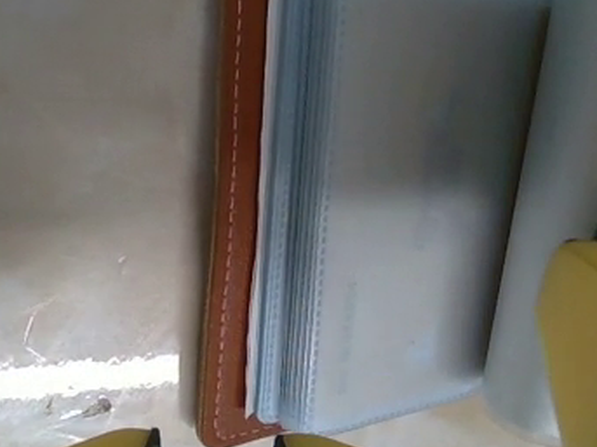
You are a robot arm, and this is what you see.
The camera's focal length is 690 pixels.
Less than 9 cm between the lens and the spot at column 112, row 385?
no
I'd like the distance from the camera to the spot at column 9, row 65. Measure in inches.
4.2
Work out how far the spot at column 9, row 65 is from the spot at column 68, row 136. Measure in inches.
0.6
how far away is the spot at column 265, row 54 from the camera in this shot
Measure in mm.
125
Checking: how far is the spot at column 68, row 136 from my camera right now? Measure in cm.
11.6
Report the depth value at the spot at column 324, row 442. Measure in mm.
87
